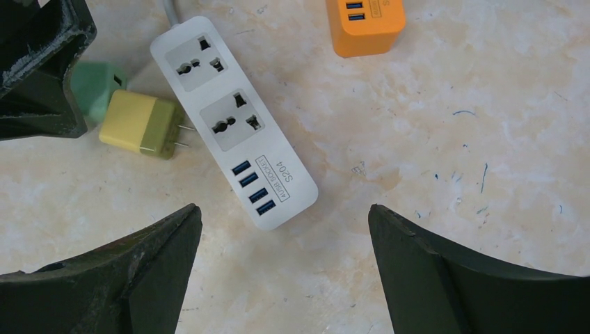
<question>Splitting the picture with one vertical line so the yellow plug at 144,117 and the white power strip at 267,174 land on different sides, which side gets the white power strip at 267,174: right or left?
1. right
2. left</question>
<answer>1</answer>
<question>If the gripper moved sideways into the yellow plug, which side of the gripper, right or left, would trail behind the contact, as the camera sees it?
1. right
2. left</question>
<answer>1</answer>
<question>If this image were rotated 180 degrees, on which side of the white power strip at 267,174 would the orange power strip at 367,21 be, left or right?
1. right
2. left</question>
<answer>2</answer>
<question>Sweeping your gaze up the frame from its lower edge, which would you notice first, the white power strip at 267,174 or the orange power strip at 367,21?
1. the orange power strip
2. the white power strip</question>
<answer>2</answer>
